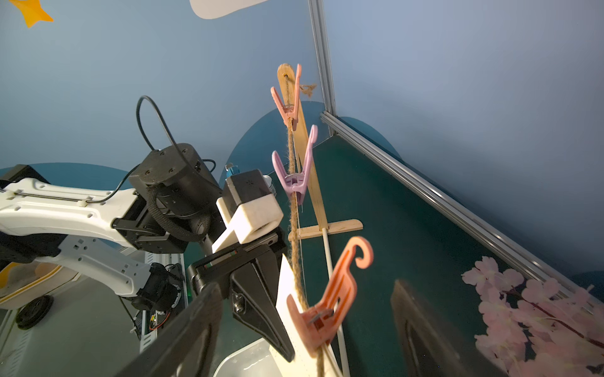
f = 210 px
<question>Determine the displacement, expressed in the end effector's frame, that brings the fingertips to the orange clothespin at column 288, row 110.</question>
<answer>In the end effector's own frame, reaching the orange clothespin at column 288, row 110 takes a move of 2.0 cm left, 3.9 cm up and 20.5 cm forward.</answer>
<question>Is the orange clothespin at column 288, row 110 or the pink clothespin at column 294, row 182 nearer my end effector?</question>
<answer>Between the pink clothespin at column 294, row 182 and the orange clothespin at column 288, row 110, the end-of-arm tool is nearest to the pink clothespin.</answer>
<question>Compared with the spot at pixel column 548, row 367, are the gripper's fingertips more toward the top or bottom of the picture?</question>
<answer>The gripper's fingertips are closer to the top edge than the spot at pixel column 548, row 367.</answer>
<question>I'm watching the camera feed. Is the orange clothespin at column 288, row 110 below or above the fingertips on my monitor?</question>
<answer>The orange clothespin at column 288, row 110 appears above the fingertips in the image.</answer>
